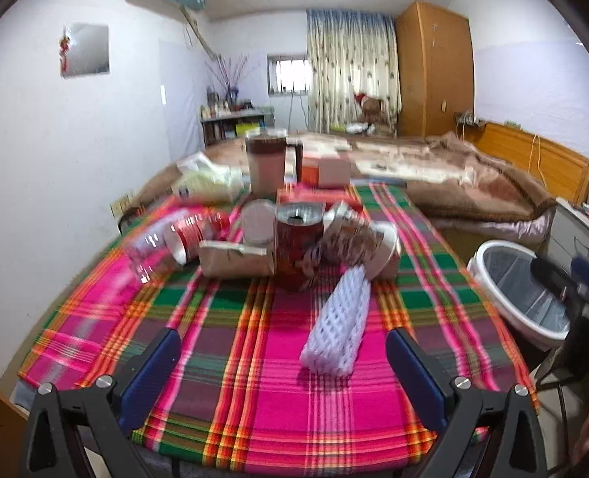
- What distance separates the plaid-covered table at 214,367 from the camera?
A) 3 inches
B) 7 inches
- B) 7 inches
- What distance separates the small paper carton at 234,259 from the camera?
A) 15 inches
B) 24 inches
C) 10 inches
- C) 10 inches
- What distance separates the spot at pixel 87,322 from the camera?
A) 13 inches
B) 8 inches
- B) 8 inches
- What distance separates the opened red drink can at 299,245 from the camera?
A) 9 inches
B) 5 inches
C) 16 inches
- A) 9 inches
- What distance separates the crushed paper cup at 366,239 from the camera?
A) 17 inches
B) 10 inches
C) 6 inches
- B) 10 inches
- What distance separates the spot at pixel 222,300 from the camera?
A) 10 inches
B) 5 inches
- A) 10 inches
- How far off is the spot at pixel 423,387 from whoever took this picture?
A) 2 inches
B) 3 inches
C) 4 inches
D) 6 inches
- B) 3 inches
